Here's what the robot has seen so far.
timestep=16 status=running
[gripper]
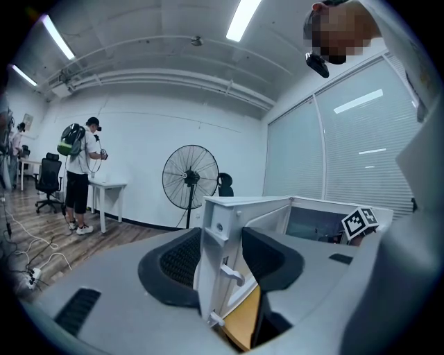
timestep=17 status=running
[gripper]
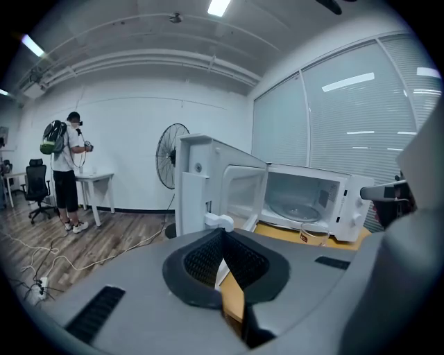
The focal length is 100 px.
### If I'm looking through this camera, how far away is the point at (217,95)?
Maybe 1.78m.

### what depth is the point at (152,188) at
Looks like 1.62m.

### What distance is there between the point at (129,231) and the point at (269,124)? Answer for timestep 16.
That's roughly 3.16m.

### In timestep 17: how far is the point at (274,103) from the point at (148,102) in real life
Looks like 2.11m.

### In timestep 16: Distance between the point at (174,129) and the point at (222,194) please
I get 1.47m.

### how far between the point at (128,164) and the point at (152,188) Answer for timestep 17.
I'd say 0.59m.

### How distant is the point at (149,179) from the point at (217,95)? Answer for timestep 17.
Roughly 2.03m.

